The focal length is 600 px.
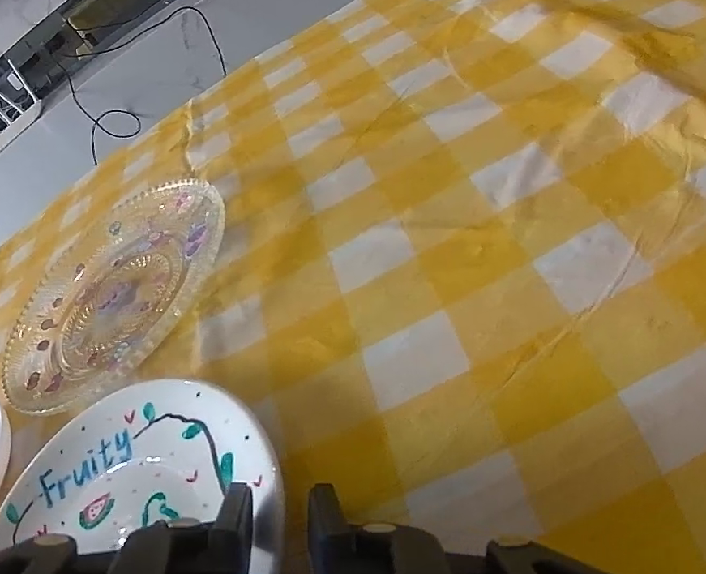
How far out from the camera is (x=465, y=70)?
29.4cm

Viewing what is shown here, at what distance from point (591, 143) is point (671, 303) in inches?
3.26

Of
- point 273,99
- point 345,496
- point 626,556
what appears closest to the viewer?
point 626,556

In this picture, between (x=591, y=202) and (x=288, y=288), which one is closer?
(x=591, y=202)

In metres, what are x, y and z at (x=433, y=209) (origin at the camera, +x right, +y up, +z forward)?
(0.031, 0.030, 0.233)

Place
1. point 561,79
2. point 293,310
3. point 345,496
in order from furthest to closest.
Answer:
1. point 561,79
2. point 293,310
3. point 345,496

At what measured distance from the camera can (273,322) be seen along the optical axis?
232 millimetres

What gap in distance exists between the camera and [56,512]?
18.7cm

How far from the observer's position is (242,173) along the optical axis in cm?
32.6

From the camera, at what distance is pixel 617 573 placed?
119mm

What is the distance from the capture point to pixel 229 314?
0.25m

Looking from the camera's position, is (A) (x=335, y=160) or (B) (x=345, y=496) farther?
(A) (x=335, y=160)

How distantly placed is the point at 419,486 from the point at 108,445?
109 millimetres

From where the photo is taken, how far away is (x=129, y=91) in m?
1.36

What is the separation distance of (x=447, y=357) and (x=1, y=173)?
5.105ft

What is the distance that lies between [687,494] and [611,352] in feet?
0.15

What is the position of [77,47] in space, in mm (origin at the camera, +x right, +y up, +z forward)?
(-737, 688, 1474)

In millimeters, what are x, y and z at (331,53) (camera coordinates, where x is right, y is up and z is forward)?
(-11, 158, 390)

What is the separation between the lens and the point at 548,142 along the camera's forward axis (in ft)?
0.75

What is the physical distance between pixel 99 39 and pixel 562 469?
67.57 inches

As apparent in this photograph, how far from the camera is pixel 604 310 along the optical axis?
16.8cm

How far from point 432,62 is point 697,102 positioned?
15.3 centimetres
